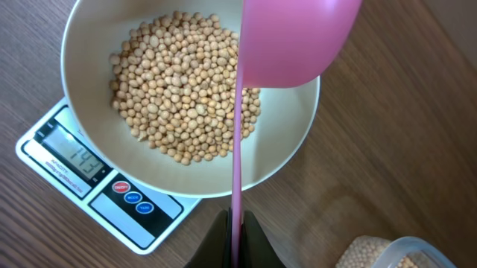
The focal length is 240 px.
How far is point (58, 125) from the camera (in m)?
0.21
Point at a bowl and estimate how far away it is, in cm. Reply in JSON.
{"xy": [101, 21], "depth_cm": 16.0}
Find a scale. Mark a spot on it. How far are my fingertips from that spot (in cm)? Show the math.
Where the fingertips would meet: at (235, 222), depth: about 9.5 cm
Scale: at (139, 213), depth: about 22.2 cm
Forward = object depth - fingertip depth = 22.2 - 9.5 = 12.7 cm
Right of the fingertips: about -8.9 cm
Down from the fingertips: about 3.9 cm
Straight-line distance = sqrt(forward^2 + right^2 + down^2) = sqrt(12.7^2 + (-8.9)^2 + 3.9^2) = 16.0 cm
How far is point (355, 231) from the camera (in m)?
0.30
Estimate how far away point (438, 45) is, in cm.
35.0
